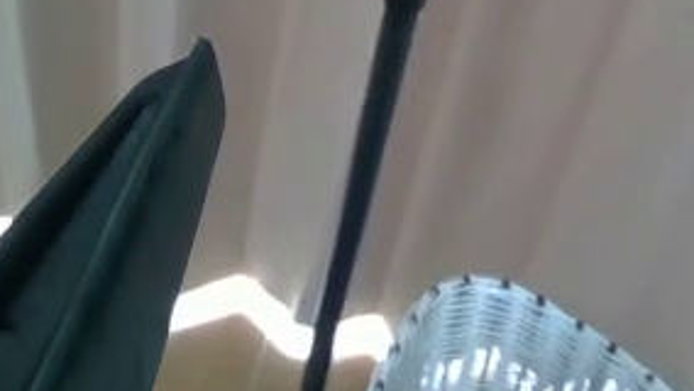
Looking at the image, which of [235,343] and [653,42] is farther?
[235,343]

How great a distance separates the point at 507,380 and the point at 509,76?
1.164 ft

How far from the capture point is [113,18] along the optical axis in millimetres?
898

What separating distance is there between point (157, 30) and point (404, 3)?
0.52 m

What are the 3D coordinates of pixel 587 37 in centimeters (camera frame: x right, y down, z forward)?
(26.9, -17.4, 85.1)

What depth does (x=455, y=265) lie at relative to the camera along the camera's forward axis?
108.4 cm

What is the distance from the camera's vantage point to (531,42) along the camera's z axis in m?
0.86

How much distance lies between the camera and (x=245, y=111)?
3.179ft

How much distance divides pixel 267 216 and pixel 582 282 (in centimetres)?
42.9

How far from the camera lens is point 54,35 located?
0.89 metres

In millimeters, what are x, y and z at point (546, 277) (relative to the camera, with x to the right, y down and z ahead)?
(270, 109, 1061)

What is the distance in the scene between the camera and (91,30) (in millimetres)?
900

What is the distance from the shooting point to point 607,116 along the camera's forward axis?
0.92 m

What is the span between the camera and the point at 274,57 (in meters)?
0.91

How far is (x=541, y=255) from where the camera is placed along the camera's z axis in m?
1.05

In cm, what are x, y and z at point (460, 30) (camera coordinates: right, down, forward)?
(12.7, -18.1, 86.1)

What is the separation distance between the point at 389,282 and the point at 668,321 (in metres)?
0.38

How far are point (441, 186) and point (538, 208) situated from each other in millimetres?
132

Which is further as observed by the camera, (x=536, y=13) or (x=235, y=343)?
(x=235, y=343)

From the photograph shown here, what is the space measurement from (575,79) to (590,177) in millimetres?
148
